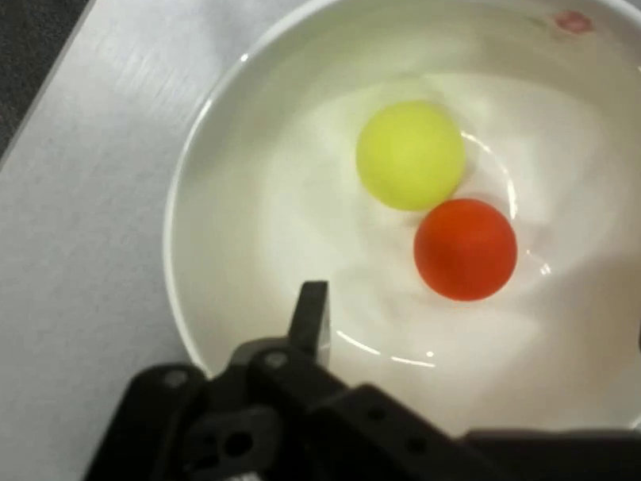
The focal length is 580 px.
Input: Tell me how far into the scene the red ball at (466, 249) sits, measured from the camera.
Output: ~21.1 cm
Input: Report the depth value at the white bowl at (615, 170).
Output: ~20.0 cm
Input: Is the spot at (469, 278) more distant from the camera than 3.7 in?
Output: Yes
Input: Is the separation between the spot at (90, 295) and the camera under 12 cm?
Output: No
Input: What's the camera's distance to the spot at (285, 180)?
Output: ~22.6 cm
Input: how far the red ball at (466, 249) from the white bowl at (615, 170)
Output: ~6.0 cm
